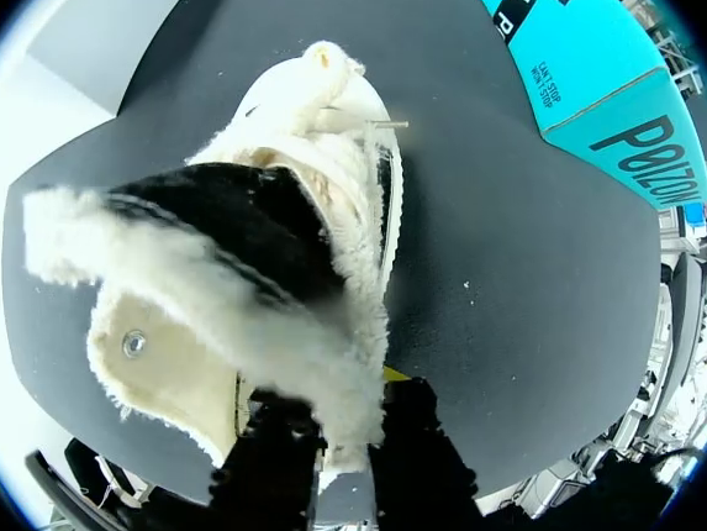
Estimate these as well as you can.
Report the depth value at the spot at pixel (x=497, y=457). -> 16.7cm
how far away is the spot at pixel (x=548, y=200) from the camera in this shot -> 16.8cm
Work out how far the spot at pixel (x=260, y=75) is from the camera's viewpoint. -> 14.7cm
